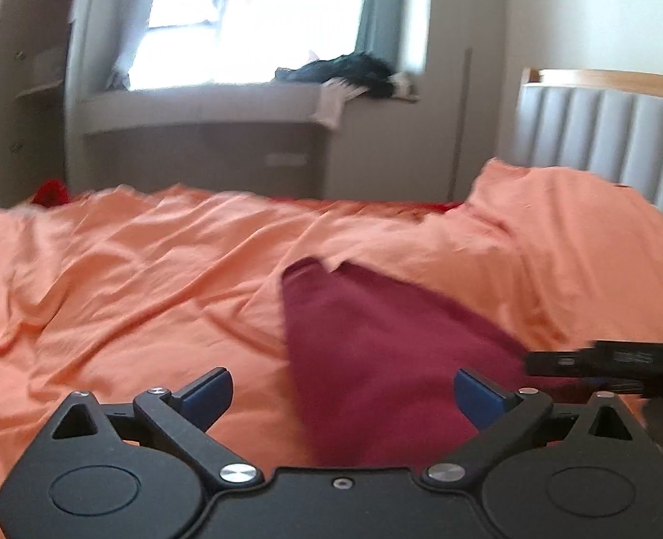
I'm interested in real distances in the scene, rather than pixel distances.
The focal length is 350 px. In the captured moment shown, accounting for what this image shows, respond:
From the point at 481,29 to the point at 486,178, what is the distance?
1.408 m

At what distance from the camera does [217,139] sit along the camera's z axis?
209.5 cm

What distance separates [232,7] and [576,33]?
2153 millimetres

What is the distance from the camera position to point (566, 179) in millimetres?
681

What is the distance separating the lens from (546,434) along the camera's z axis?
0.254 feet

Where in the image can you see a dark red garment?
(386, 338)

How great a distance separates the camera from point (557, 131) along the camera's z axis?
113.7cm

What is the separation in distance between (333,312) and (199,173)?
2.195 meters

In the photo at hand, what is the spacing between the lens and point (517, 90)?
1.649 meters

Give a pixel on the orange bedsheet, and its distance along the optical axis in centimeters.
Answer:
(125, 267), 45.3 centimeters

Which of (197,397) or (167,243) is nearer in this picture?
(197,397)

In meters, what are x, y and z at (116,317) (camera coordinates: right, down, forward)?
(-0.248, 0.051, 0.354)

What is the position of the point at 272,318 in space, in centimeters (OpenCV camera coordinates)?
(-5.5, 4.5, 32.7)

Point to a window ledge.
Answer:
(207,105)

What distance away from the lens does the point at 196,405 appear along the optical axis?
106mm

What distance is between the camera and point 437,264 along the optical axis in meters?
0.466

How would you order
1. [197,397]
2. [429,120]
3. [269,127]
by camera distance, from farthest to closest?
[269,127] > [429,120] > [197,397]

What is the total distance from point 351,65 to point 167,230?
1514mm

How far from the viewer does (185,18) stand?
6.016ft

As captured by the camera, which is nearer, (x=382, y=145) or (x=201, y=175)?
(x=382, y=145)

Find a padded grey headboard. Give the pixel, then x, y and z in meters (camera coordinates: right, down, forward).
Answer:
(613, 133), at (0.955, -0.487, 0.865)
